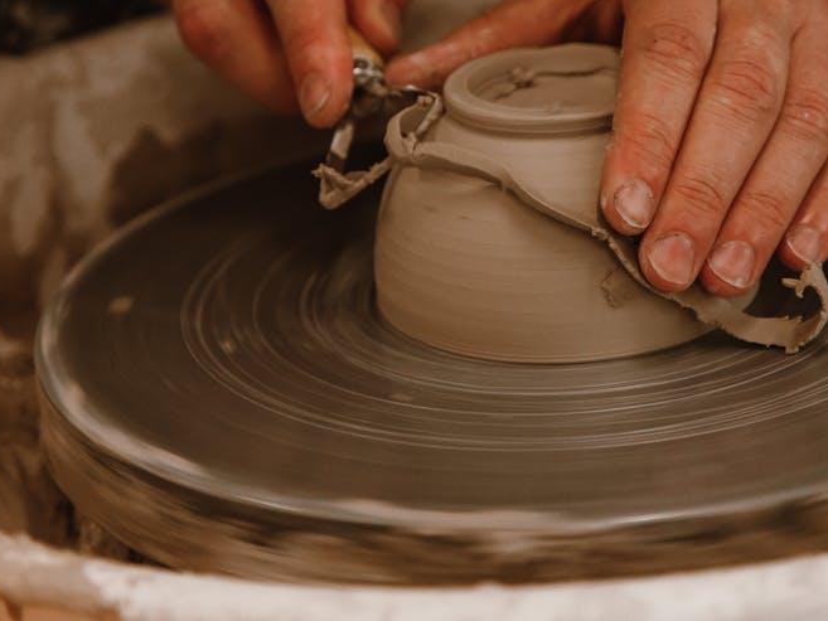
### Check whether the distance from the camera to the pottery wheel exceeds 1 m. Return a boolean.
false

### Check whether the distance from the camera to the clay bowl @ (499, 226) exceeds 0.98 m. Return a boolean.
false

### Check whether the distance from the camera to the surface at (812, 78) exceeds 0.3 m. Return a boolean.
true

